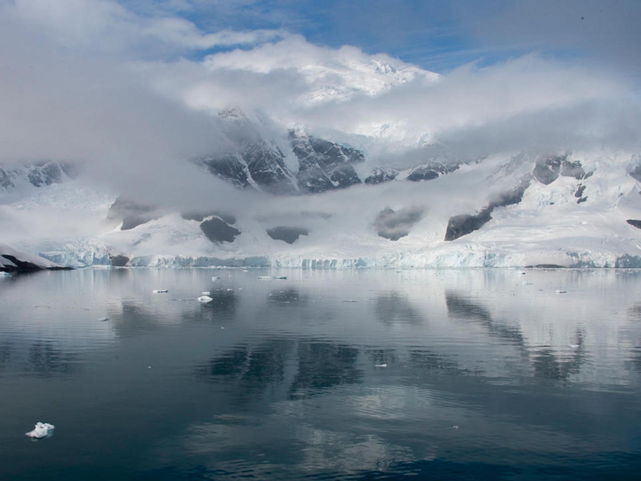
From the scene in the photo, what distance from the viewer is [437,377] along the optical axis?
19905mm

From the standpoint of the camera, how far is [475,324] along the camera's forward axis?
33.6 metres

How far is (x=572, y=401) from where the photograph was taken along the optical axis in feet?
56.8

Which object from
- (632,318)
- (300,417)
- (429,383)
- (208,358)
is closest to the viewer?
(300,417)

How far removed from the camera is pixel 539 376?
2035 cm

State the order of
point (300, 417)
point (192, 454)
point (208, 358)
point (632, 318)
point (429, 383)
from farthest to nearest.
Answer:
1. point (632, 318)
2. point (208, 358)
3. point (429, 383)
4. point (300, 417)
5. point (192, 454)

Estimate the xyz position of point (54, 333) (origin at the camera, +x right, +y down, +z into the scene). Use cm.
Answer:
(-1237, 435, 2880)

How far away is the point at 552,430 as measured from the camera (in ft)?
48.7

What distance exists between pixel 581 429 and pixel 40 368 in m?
16.6

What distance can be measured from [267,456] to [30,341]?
57.5 feet

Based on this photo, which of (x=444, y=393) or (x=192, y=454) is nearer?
(x=192, y=454)

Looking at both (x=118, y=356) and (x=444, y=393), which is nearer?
(x=444, y=393)

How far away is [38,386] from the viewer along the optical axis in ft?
59.9

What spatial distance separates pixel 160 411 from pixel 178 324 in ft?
55.5

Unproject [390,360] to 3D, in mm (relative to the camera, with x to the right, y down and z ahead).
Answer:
(2513, 4335, 22678)

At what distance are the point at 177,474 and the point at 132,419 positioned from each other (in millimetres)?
3708

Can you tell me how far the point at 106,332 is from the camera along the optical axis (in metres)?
29.4

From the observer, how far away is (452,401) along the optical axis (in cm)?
1710

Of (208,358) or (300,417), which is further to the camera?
(208,358)

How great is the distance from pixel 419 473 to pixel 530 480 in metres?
2.06

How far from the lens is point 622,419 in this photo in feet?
51.4

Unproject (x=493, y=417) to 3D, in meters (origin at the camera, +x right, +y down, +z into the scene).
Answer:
(4.28, 4.39, 15.72)

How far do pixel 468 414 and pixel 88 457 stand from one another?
9010mm
